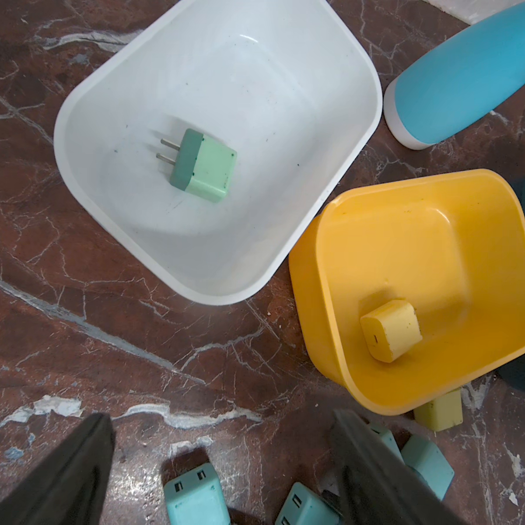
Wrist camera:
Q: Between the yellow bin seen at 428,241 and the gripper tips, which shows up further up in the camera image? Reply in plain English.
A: In the camera image, the yellow bin seen at 428,241 appears further up.
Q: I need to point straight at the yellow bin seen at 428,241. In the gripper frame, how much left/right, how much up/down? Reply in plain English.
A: To center the yellow bin seen at 428,241 on the tool axis, the gripper moves 0.233 metres right and 0.043 metres down.
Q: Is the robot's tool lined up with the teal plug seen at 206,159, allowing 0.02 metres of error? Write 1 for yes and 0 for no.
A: 0
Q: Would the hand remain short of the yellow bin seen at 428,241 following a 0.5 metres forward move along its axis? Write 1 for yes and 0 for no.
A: 0
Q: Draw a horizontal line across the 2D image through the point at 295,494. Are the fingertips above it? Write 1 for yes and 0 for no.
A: 1.
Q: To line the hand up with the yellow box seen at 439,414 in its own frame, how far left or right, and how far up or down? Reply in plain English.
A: The in-plane displacement from the gripper axis to the yellow box seen at 439,414 amounts to 0.210 metres right and 0.162 metres down.
